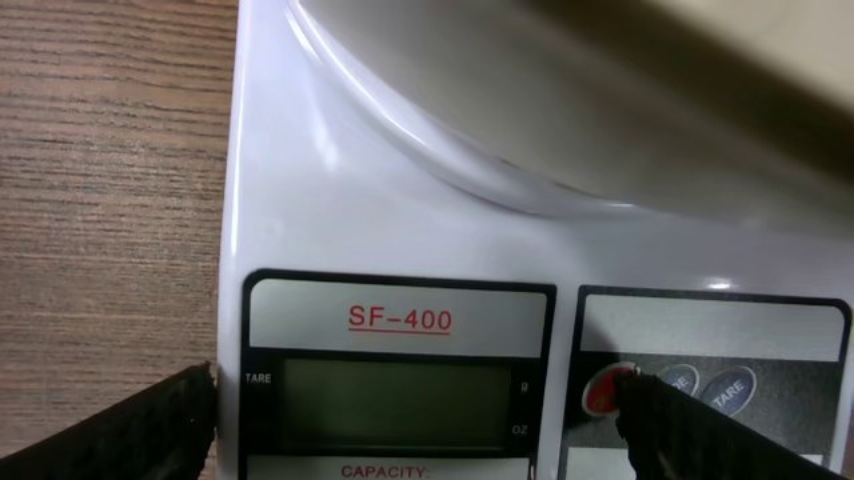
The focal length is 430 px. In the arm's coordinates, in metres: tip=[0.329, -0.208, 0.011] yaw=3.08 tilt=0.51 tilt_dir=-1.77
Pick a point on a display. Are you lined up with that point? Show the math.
Display: pixel (380, 407)
Spot straight below the gripper: (423, 393)
Offset right in the image: about -0.009 m
Offset up in the image: about -0.004 m
Image right, in the arm's axes = (cos(yaw), sin(yaw)) = (cos(3.08), sin(3.08)) = (-0.998, 0.062)
Image up, in the arm's axes = (-sin(yaw), cos(yaw)) = (-0.062, -0.998)
Move = offset right * image right + offset up * image up = -0.009 * (-0.998, 0.062) + (-0.004) * (-0.062, -0.998) = (0.009, 0.003) m
Goal = tip + move = (0.329, -0.208) + (0.009, 0.003) = (0.338, -0.205) m
Length of the move = sqrt(0.009^2 + 0.003^2) = 0.009 m
Lined up (within 0.02 m)? 0.009 < 0.02, so yes
